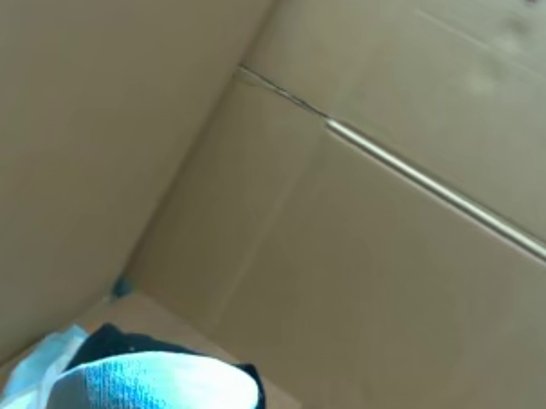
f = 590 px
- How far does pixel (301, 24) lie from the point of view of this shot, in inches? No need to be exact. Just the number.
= 35
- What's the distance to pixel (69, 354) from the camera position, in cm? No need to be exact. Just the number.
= 83
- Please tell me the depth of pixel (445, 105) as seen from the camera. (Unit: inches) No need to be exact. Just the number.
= 34
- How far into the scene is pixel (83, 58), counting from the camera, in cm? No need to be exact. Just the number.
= 55
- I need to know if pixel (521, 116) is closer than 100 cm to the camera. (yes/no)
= Yes.
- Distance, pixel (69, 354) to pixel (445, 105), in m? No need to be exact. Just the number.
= 0.65
